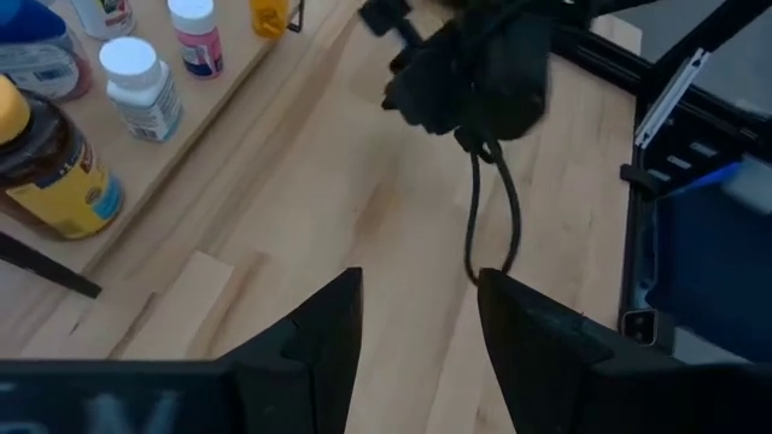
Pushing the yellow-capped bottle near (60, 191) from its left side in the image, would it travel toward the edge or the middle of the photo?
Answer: The middle.
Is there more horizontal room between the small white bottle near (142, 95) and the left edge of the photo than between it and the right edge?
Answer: No.
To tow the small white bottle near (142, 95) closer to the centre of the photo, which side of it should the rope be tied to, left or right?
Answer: Right.
